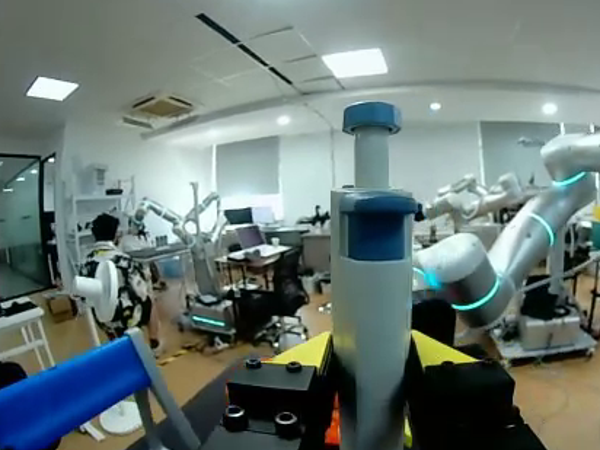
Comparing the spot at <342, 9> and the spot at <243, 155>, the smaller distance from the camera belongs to the spot at <342, 9>.
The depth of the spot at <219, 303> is 2.7 m.
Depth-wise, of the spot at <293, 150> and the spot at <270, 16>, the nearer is the spot at <270, 16>.
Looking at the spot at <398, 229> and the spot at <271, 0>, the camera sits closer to the spot at <398, 229>.
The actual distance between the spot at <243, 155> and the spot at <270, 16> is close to 3.9 m.
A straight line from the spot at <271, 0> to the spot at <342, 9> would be 0.6 m long.
